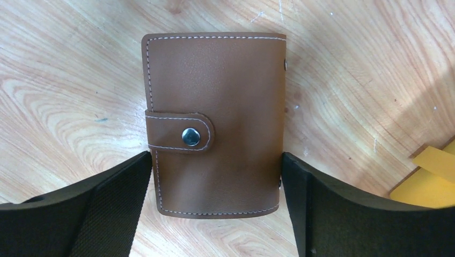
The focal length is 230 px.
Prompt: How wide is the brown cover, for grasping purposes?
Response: about 76 mm

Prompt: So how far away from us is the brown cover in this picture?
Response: about 118 mm

